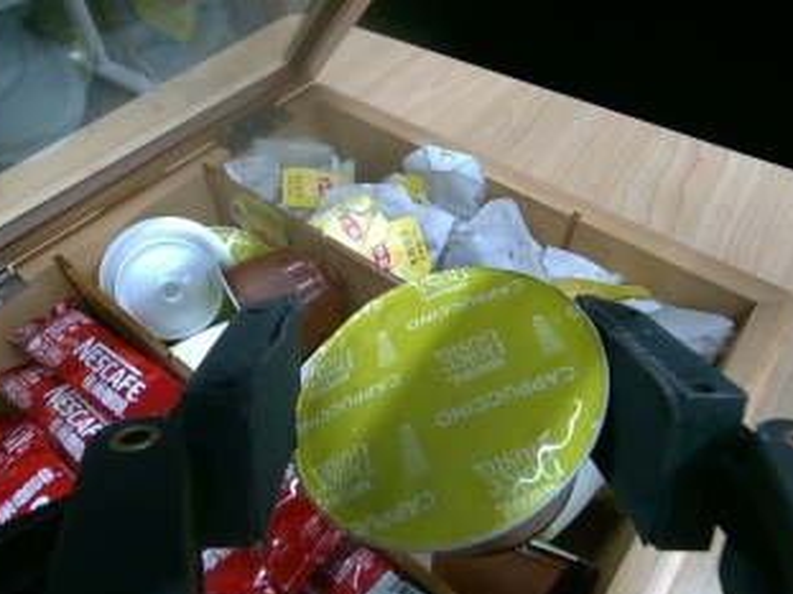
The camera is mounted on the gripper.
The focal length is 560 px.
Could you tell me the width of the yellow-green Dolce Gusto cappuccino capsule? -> 1.7 in
